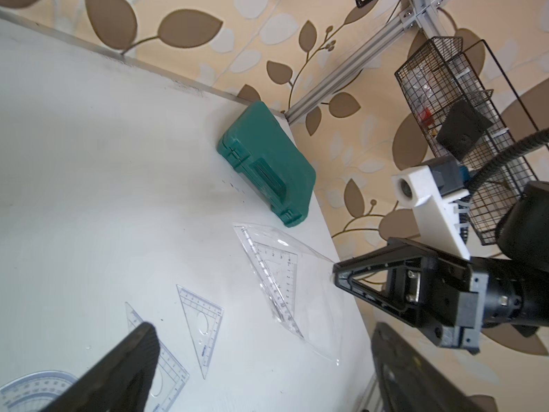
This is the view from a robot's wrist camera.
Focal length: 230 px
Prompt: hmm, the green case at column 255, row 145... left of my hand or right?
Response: Going by the photo, left.

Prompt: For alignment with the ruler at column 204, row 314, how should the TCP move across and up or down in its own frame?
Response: Aligning the claw with the ruler at column 204, row 314 in the gripper's frame takes 8.6 cm to the left and 19.3 cm down.

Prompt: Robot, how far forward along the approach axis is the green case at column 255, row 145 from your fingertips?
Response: 40.9 cm along the approach axis.

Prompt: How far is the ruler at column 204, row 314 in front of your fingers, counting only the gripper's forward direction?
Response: 16.6 cm.

